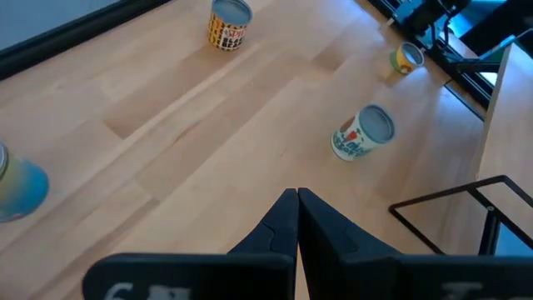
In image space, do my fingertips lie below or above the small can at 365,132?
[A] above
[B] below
[B]

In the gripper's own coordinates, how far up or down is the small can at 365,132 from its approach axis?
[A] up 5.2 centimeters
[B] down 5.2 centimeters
[B]

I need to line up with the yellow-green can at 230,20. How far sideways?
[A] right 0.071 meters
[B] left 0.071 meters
[B]

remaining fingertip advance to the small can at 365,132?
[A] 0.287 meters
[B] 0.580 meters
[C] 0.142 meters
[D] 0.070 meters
[A]

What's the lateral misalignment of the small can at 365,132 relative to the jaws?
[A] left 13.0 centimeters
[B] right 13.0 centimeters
[B]

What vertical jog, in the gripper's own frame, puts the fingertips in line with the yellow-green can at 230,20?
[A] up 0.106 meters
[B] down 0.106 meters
[A]

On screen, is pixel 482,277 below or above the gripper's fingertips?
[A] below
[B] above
[A]

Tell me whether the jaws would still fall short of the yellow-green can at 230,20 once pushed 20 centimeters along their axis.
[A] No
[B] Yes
[B]

